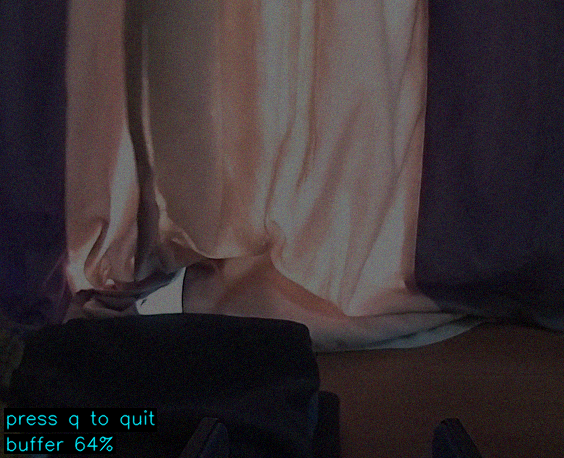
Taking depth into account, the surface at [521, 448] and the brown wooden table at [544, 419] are 5.4 cm apart.
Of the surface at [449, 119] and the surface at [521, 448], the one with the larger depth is the surface at [449, 119].
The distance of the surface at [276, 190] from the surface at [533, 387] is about 37.2 cm.
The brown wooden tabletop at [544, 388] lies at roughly 34.5 cm from the camera.
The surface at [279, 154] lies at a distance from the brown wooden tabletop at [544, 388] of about 40.4 cm.
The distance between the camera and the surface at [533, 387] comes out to 35.1 cm.
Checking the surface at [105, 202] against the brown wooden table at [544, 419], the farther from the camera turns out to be the surface at [105, 202].
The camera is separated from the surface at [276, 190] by 41.8 cm.
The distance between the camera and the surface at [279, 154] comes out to 40.7 cm.
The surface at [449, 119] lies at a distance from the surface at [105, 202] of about 44.8 cm.
